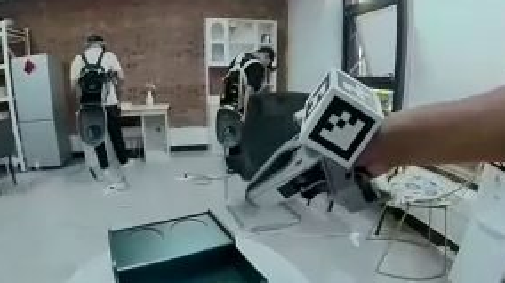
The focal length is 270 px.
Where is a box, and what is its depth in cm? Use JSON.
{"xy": [182, 258], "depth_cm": 50.4}
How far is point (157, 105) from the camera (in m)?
3.929
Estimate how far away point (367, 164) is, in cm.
29.8
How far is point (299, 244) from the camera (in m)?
1.874
